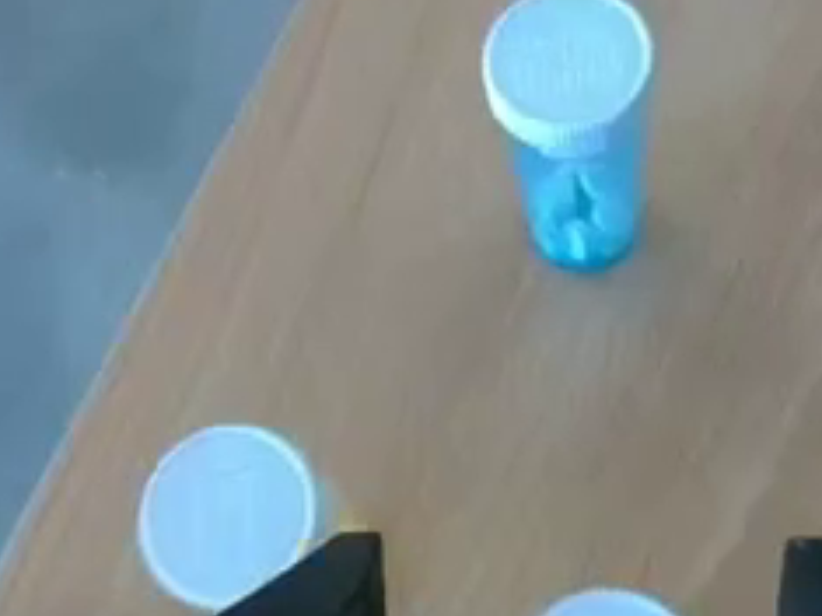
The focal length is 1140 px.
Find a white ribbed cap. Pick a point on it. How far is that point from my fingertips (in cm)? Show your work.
Where the fingertips would meet: at (605, 593), depth ~ 11.0 cm
White ribbed cap: at (232, 502), depth ~ 16.2 cm
Forward = object depth - fingertip depth = 16.2 - 11.0 = 5.2 cm
Right of the fingertips ~ -4.8 cm
Down from the fingertips ~ -0.4 cm
Total distance = sqrt(forward**2 + right**2 + down**2) = sqrt(5.2**2 + (-4.8)**2 + (-0.4)**2) = 7.1 cm
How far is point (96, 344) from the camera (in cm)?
128.2
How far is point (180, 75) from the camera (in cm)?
136.5
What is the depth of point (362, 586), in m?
0.092
